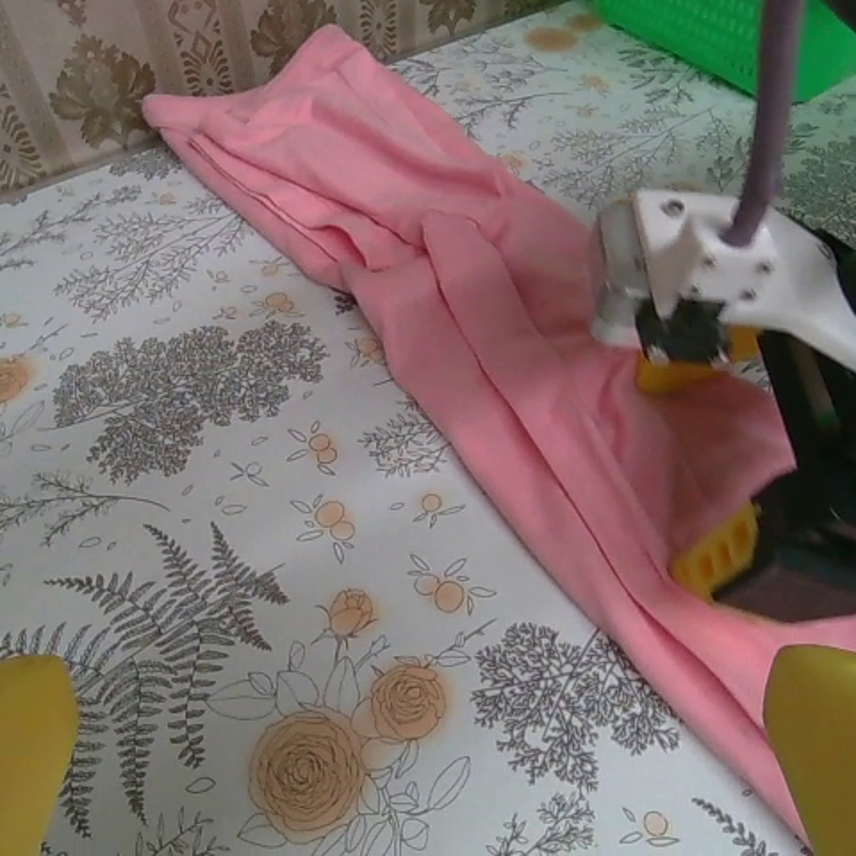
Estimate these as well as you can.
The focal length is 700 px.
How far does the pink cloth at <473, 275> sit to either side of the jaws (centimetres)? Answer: Right: 3.1 cm.
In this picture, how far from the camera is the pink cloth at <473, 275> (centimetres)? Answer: Roughly 34.7 cm.
